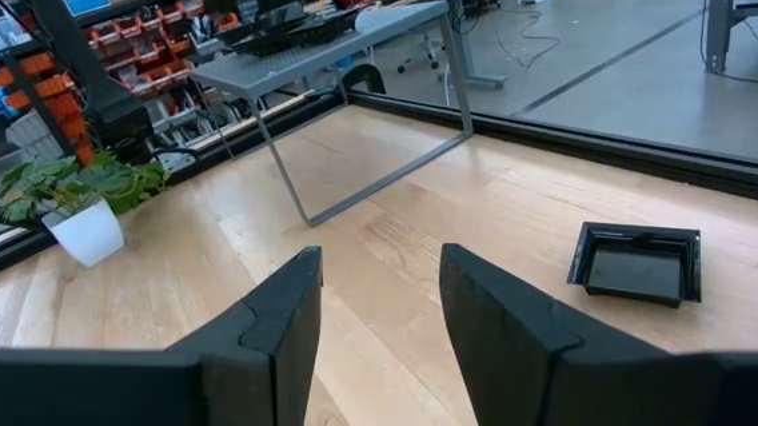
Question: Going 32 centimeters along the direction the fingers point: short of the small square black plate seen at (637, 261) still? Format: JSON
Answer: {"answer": false}

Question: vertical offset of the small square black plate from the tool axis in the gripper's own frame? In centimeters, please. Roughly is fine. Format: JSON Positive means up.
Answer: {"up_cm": -8}

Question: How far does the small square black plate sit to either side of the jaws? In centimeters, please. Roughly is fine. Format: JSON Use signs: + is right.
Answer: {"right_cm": 18}

